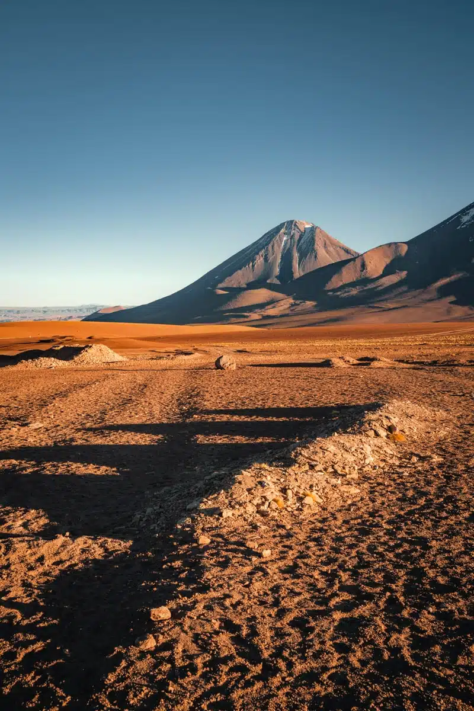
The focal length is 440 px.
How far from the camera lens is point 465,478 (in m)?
8.00

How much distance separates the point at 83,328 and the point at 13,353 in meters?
35.8

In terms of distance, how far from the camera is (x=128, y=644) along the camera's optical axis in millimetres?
4004

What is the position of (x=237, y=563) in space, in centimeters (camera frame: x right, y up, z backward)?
(1, -250, -535)

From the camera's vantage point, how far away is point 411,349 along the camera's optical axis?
41.7 m

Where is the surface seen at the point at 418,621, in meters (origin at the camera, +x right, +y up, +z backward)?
(1.73, -2.54, -4.23)

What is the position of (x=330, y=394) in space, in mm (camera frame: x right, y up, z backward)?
(3726, -1563, -17625)

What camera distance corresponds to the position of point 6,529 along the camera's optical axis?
659cm

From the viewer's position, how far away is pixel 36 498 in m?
7.78

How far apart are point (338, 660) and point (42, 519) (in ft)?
16.5

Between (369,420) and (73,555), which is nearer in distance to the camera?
(73,555)

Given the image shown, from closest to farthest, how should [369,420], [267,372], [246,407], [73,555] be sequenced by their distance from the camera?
[73,555] → [369,420] → [246,407] → [267,372]

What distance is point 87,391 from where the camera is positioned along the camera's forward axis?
19516 mm

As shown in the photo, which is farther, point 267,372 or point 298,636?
point 267,372

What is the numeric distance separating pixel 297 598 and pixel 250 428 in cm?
797

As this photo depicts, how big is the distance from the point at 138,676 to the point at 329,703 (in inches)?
60.5

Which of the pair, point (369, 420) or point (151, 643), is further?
point (369, 420)

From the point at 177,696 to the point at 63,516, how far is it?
4.28 meters

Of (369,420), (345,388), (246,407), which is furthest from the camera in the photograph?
(345,388)

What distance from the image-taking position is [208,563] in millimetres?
5371

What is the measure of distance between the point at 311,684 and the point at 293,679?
144 mm

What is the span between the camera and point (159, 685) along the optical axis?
3.57m

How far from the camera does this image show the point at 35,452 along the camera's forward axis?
1043 cm
